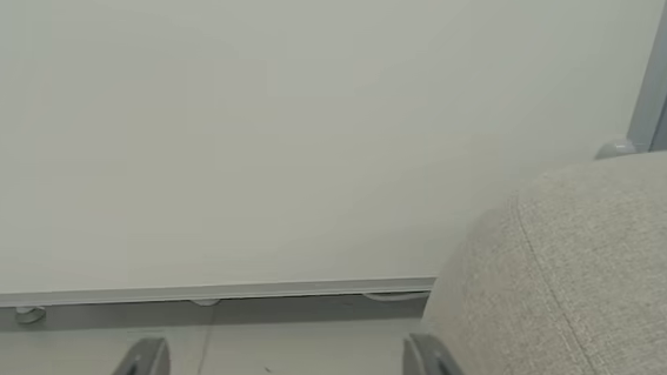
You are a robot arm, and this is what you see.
Q: I need to know which of point (355, 258) and the pale partition panel located at (112, 68) is farther from the camera. Tell me briefly.
A: That's point (355, 258).
Q: I need to know which of point (375, 295) and point (160, 89) is farther from the camera. Tell me briefly.
A: That's point (375, 295).
Q: What is the true 3D distance from the pale partition panel located at (112, 68) to point (369, 5)? Give it in cm. Tell me briefly.
A: Close to 24.5 cm.
Q: Give me the range from the camera to point (92, 0). Give it in cm. Tell me briefly.
A: Looks like 53.3 cm.
Q: How far from the camera would you say point (66, 129) is? Give it in cm. Tell me briefly.
A: 58.5 cm, roughly.
Q: Is it more than 20 cm from the camera to point (82, 8)?
A: Yes
Q: i need the depth for point (369, 5)
Give it in cm. Tell me briefly.
A: 55.7 cm.
Q: dist point (160, 89) to point (92, 0)? Give it in cm. Tell me briefly.
A: About 9.5 cm apart.
